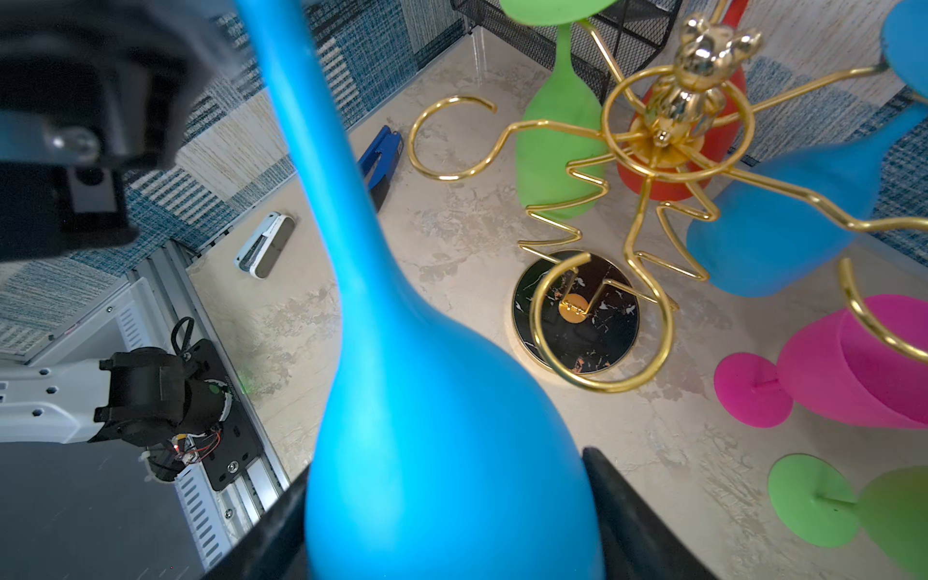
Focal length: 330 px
<question>how about the stem at (311,150), up or down from the tool axis in the gripper cam?</question>
<answer>up</answer>
<question>Sideways adjustment for the stem at (311,150)?</question>
<answer>left 2.4 centimeters</answer>
